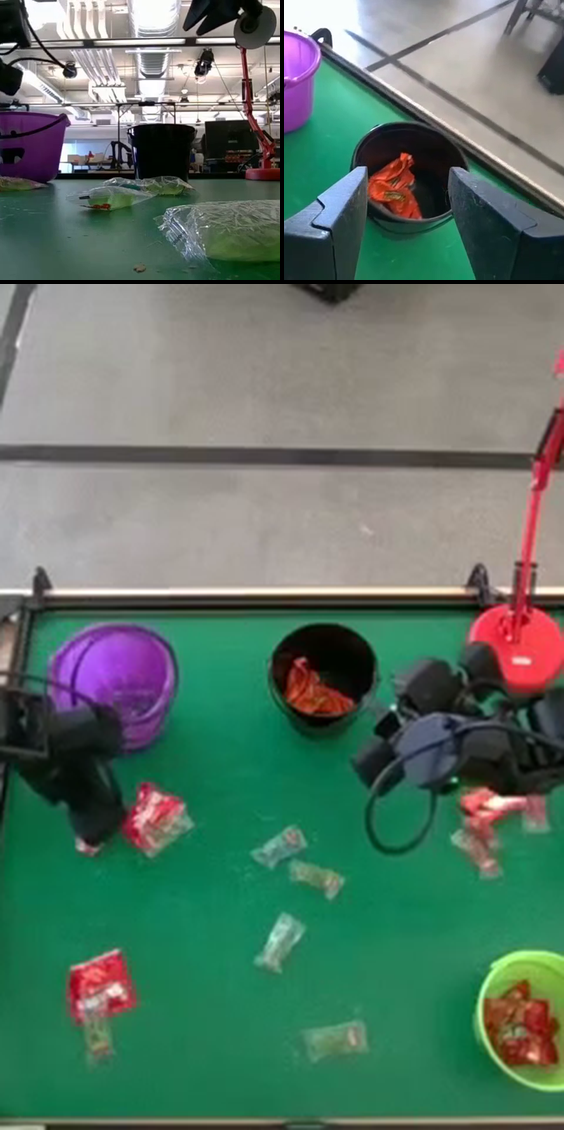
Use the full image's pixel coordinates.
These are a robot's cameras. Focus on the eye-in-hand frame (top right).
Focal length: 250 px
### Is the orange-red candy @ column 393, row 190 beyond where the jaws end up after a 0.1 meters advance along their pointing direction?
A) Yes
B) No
A

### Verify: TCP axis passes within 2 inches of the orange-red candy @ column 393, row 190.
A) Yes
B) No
B

